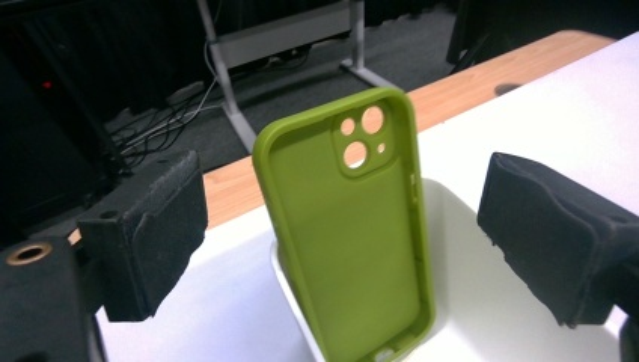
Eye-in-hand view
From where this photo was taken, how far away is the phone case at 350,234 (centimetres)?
16.3 cm
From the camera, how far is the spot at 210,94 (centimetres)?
188.3 cm
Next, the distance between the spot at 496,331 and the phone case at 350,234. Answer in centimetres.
9.3 cm
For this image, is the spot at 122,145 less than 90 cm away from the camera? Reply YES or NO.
NO
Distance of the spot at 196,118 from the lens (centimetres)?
174.1 cm
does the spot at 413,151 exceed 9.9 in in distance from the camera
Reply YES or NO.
NO
